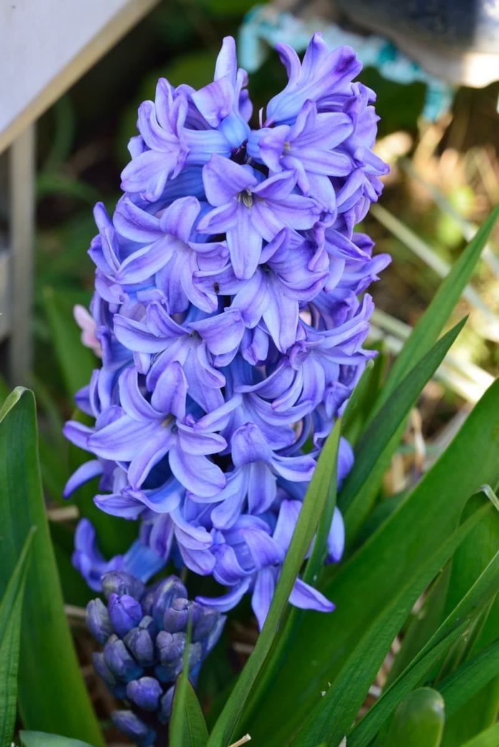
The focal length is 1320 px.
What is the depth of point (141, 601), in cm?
33.7
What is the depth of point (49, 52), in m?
0.386
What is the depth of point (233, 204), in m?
0.293
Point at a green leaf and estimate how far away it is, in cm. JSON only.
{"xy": [387, 436], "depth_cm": 35.2}
